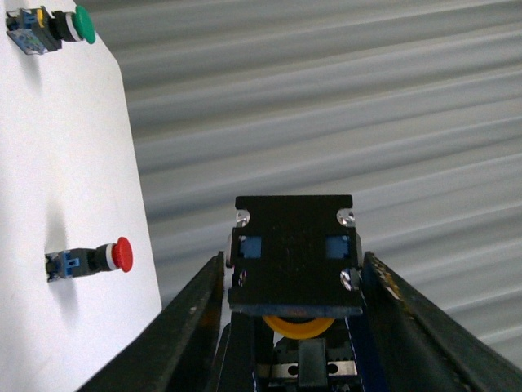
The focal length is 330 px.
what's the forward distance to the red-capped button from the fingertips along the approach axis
0.192 metres
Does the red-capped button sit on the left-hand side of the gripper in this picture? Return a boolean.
true
